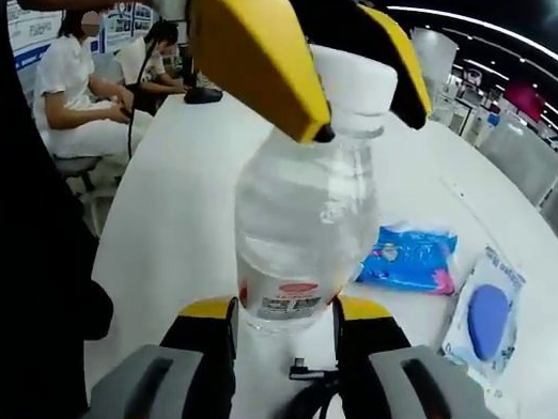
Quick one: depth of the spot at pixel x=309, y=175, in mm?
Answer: Approximately 68 millimetres.
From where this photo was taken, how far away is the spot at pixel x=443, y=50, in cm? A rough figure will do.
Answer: That's 293 centimetres.
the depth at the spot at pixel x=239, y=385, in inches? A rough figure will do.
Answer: It's roughly 5 inches from the lens.
